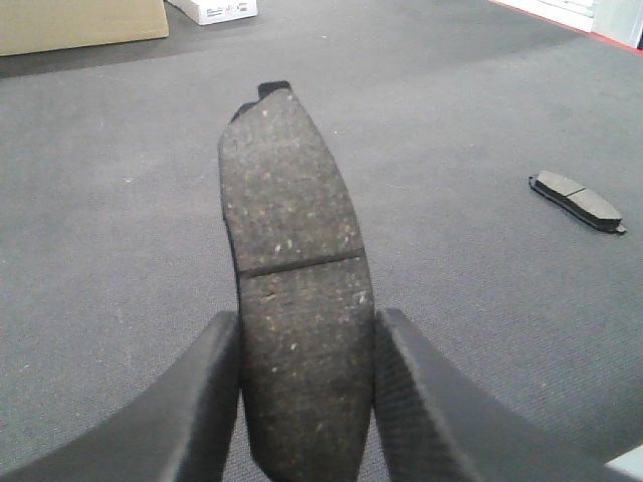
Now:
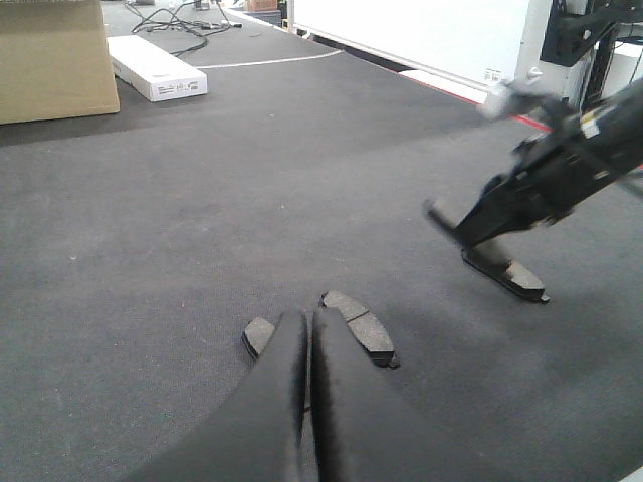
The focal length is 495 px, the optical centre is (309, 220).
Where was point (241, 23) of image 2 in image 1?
out of view
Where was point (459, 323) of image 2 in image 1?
[524, 253]
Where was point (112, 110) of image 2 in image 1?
[161, 35]
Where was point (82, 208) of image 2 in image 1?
[136, 132]
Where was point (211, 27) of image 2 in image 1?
out of view
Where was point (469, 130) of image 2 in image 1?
[542, 49]
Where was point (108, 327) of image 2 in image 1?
[163, 247]
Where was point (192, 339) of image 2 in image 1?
hidden
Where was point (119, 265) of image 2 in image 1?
[172, 188]
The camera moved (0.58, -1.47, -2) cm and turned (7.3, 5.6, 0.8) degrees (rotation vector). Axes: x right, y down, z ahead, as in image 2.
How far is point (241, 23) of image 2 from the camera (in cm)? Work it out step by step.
Match in image 1: out of view, so can't triangulate
Estimated depth ≈ 213.3 cm
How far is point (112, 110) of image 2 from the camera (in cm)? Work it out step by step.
Match in image 1: (161, 35)
Lens distortion: small
Without the rotation = (161, 35) rotated by (-7.3, -5.6, -0.8) degrees = (111, 101)
Parallax in y = 101 - 110 = -9 px, too small to triangulate
Estimated depth ≈ 106.4 cm
